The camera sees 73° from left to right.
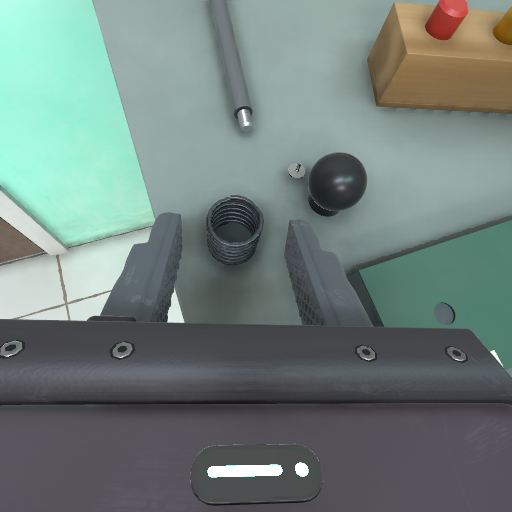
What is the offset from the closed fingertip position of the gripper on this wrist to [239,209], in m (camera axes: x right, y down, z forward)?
(0.001, -0.014, 0.017)

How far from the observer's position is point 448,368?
2.84 inches

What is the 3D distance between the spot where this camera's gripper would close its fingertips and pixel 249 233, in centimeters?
3.3

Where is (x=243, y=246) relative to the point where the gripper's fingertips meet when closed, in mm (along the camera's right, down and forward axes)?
(4, 6, -1)

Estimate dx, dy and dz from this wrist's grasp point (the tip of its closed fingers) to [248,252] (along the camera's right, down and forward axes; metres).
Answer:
(0.006, 0.008, 0.011)

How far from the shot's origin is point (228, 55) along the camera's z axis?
225 millimetres

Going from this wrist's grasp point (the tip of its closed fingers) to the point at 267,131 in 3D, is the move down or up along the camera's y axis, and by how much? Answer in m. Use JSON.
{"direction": "up", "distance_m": 0.070}

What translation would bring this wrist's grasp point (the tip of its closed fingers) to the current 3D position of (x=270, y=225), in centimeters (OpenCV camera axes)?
(1.8, -0.8, 3.6)

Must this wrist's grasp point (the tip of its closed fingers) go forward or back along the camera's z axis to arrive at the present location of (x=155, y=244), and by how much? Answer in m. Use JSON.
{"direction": "back", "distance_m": 0.035}

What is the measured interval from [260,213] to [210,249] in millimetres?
36

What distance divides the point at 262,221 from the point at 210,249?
35 millimetres

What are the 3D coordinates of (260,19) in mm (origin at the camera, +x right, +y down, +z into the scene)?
(3, -176, 256)

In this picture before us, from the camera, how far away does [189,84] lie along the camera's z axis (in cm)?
22.7

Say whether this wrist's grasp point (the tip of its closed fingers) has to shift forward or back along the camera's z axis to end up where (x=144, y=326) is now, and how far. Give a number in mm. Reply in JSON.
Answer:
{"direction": "back", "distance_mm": 89}

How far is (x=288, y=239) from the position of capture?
0.516ft

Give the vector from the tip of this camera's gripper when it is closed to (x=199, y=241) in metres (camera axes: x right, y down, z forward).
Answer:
(-0.021, 0.002, 0.027)

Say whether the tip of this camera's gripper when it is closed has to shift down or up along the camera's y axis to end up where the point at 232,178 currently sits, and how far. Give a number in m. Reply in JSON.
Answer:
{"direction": "up", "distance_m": 0.037}

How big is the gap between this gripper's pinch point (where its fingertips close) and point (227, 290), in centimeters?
3.5

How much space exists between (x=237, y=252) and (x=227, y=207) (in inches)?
1.03

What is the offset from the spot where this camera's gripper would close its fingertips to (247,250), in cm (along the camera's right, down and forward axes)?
(0.6, 0.7, 0.7)
